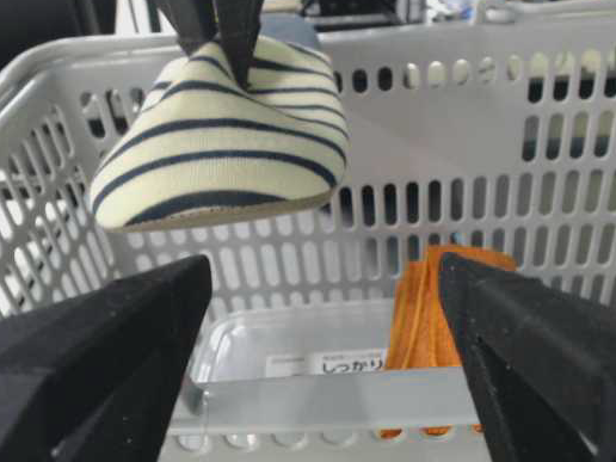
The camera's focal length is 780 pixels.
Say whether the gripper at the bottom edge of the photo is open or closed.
open

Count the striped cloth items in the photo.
one

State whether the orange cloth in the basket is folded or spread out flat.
folded

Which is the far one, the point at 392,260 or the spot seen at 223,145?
The point at 392,260, I'd say.

